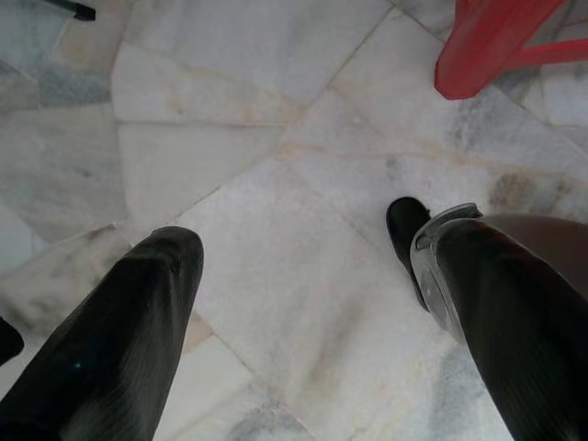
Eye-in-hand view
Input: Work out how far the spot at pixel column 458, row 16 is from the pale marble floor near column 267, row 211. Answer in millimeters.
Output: 401 millimetres
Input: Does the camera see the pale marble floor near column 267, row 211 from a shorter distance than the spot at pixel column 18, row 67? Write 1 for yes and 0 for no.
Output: 1
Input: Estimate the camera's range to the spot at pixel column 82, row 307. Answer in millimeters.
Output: 63 millimetres
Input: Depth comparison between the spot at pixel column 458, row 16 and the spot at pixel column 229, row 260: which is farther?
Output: The spot at pixel column 229, row 260
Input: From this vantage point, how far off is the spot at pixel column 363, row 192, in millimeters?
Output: 621 millimetres
